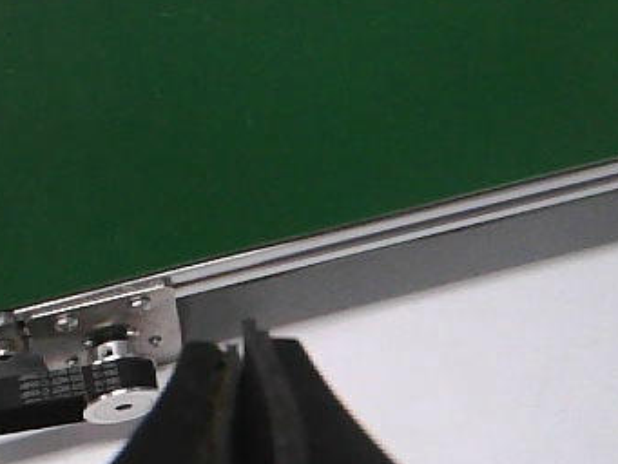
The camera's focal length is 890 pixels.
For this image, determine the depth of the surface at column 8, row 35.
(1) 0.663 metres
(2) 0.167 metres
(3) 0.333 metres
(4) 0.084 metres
3

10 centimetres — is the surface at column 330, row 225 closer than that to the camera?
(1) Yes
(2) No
2

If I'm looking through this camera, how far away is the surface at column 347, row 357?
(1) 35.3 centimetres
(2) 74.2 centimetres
1

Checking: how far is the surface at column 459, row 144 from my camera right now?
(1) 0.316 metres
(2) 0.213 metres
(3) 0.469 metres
1

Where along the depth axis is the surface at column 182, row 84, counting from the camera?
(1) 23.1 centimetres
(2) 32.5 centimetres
2

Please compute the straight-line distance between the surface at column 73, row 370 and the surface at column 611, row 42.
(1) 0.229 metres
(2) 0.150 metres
1

